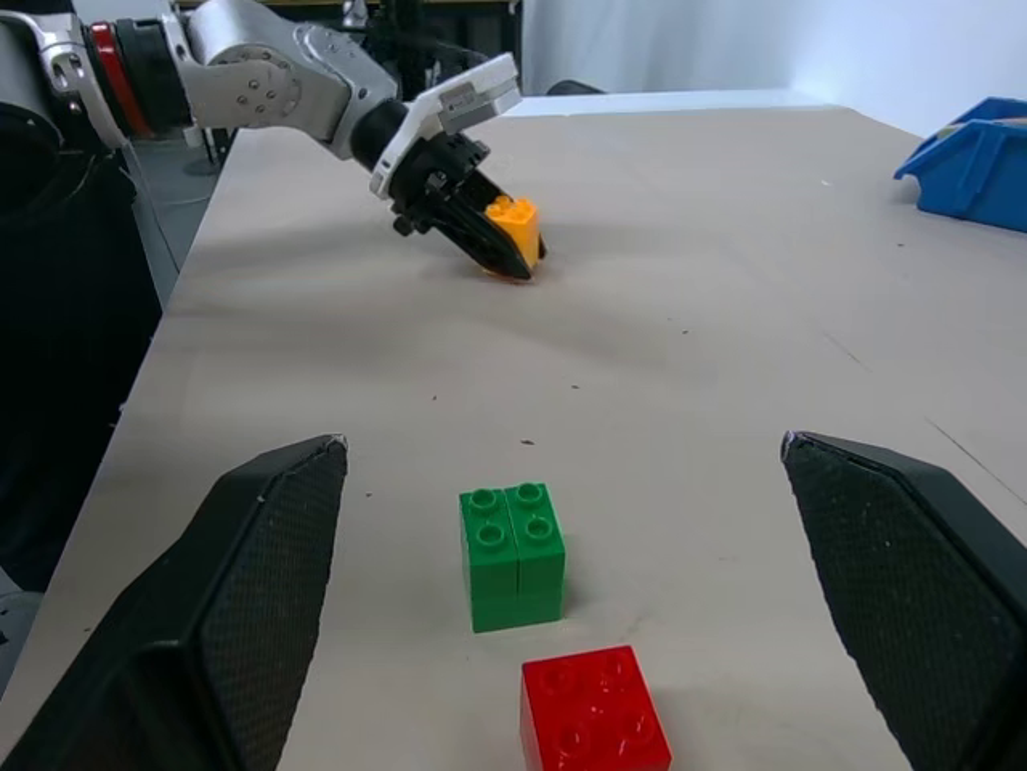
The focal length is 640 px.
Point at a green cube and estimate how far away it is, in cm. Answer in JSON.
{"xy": [507, 554], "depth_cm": 18.8}
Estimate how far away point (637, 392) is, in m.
0.32
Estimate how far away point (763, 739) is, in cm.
18.0
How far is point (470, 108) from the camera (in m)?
0.36
